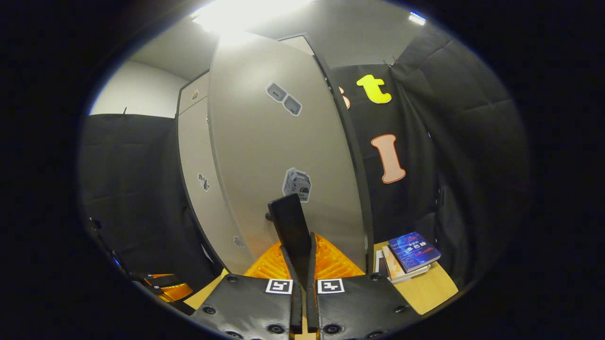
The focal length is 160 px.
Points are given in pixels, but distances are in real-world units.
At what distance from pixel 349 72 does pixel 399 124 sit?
54.3 cm

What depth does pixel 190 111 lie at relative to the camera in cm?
36.4

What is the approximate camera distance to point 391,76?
0.75 metres

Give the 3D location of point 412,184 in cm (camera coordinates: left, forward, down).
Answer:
(-68.0, 77.1, 8.3)

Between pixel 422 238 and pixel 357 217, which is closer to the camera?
pixel 357 217

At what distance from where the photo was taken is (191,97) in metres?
0.36

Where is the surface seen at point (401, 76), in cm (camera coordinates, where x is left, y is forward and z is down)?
(-66.2, 65.9, -75.0)

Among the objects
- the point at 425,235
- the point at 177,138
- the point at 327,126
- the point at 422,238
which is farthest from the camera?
the point at 425,235

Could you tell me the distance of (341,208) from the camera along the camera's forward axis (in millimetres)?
285

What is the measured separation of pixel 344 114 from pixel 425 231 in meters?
1.02

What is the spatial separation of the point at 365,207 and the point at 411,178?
721mm

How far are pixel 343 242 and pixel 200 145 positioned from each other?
47.8cm

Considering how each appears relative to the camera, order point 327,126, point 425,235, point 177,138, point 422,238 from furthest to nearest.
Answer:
point 425,235 → point 422,238 → point 177,138 → point 327,126

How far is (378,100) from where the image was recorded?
2.569 ft

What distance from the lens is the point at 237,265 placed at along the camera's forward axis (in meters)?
0.40

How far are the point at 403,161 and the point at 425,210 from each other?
0.40m

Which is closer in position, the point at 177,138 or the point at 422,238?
the point at 177,138

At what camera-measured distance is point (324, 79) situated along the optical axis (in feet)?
0.89

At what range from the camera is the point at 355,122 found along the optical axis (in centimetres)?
81.0

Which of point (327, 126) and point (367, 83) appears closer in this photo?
point (327, 126)

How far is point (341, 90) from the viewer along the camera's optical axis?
81.9 cm

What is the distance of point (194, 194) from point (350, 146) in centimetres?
46.8

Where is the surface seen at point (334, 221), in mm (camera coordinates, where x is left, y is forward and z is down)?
(-61, 284, 109)
